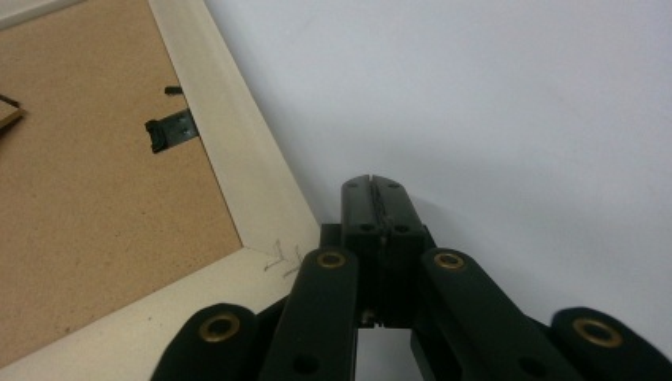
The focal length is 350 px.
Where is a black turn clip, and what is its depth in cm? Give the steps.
Position in the image: (170, 130)
Endpoints: (151, 137), (193, 123)
Apparent size = √((193 − 151)² + (137 − 123)²) = 44 px
Physical size ≈ 1.9 cm
Distance = focal length × physical size / apparent size = 350 × 1.9 / 44 = 15.1 cm
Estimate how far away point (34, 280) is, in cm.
11.3
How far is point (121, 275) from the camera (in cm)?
11.2
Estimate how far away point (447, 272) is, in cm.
6.8
